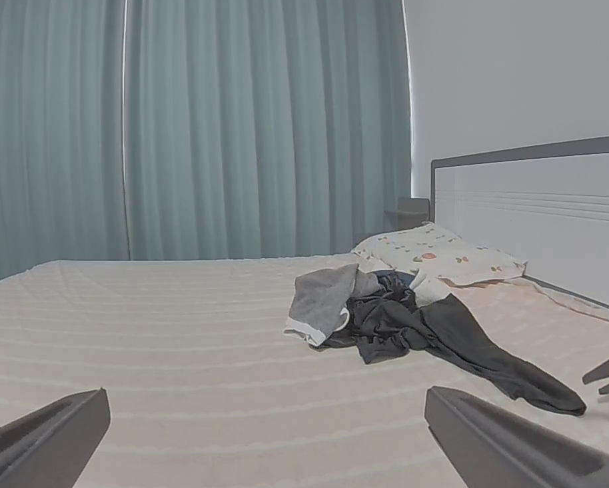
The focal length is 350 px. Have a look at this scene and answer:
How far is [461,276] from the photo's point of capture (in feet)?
3.587

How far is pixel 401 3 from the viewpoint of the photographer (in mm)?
1859

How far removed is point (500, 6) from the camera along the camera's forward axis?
3.454ft

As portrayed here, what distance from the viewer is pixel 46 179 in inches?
69.46

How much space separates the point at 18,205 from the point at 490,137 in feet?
8.596

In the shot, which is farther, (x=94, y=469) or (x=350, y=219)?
(x=350, y=219)

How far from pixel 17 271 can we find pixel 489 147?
273.7 centimetres

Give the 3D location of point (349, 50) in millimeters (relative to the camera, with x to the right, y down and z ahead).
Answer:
(290, -1152, 1898)

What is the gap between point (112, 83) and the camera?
1729mm

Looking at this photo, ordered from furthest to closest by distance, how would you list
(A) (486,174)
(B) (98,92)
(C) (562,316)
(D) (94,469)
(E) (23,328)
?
1. (B) (98,92)
2. (A) (486,174)
3. (C) (562,316)
4. (E) (23,328)
5. (D) (94,469)

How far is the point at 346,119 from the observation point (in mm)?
1964

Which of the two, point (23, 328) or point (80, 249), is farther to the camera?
point (80, 249)

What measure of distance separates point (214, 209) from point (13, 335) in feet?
4.473

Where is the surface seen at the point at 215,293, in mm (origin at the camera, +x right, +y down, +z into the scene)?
(-291, 163, 1109)

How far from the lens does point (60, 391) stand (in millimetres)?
486

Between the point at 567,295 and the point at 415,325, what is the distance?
549 mm

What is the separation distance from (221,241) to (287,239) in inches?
15.18

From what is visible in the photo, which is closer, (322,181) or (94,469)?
(94,469)

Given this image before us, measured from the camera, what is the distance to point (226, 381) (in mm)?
586

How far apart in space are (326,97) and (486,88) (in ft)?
3.099

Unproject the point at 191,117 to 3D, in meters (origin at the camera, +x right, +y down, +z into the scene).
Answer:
(-0.639, -0.725, 1.835)

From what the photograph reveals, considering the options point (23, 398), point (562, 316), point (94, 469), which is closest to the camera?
point (94, 469)

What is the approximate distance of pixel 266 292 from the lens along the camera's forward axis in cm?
111.2
